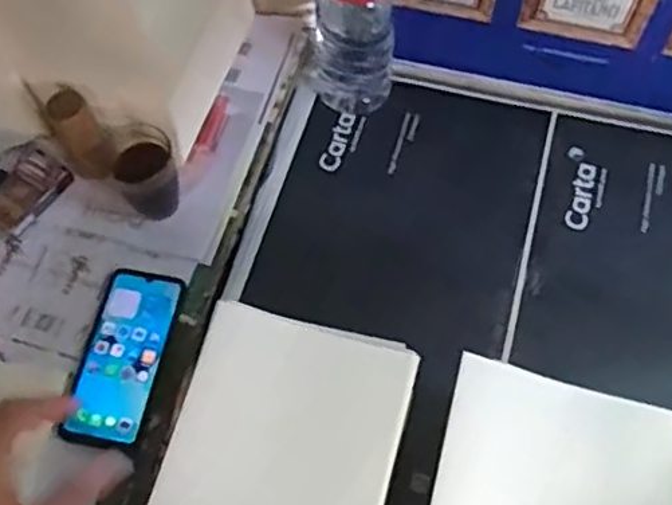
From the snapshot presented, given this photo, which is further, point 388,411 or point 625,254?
point 625,254

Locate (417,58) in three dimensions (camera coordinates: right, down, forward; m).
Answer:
(0.096, -0.228, 0.884)

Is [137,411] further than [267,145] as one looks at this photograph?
No

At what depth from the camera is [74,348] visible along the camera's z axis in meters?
0.744

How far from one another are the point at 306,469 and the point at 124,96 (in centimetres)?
43.2

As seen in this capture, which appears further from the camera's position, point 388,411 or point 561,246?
point 561,246

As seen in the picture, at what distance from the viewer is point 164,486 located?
1.782 feet

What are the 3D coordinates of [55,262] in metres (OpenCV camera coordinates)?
(-0.294, 0.011, 0.777)

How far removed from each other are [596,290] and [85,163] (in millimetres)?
566

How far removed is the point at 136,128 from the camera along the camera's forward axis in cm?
76.6

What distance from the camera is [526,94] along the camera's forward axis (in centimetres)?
92.9

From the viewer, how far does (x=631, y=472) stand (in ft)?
1.862

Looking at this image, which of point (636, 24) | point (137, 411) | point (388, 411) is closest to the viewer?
point (388, 411)

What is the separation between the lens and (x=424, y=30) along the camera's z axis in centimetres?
86.1

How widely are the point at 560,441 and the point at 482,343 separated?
0.191m

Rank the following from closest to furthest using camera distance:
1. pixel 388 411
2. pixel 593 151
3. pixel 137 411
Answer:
pixel 388 411, pixel 137 411, pixel 593 151

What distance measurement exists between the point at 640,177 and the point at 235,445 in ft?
1.856

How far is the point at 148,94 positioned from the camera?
2.521ft

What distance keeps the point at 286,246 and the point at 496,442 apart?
0.338m

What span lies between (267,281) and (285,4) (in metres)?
0.391

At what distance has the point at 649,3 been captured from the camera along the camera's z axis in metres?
0.768

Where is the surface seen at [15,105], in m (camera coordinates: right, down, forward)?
(-0.358, -0.164, 0.827)

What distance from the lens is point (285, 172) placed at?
88.4 cm
